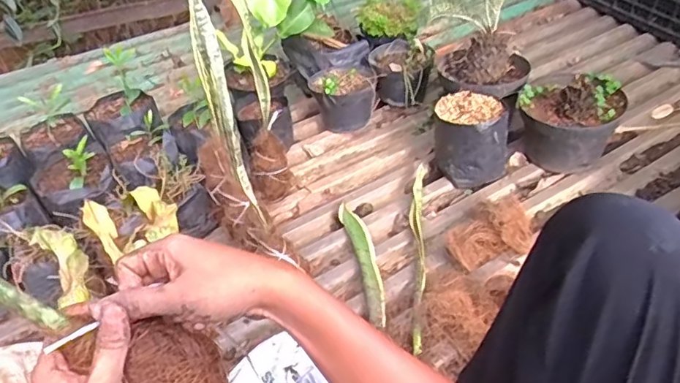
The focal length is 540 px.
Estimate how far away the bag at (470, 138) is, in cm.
121.9
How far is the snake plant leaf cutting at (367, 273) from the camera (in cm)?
106.4
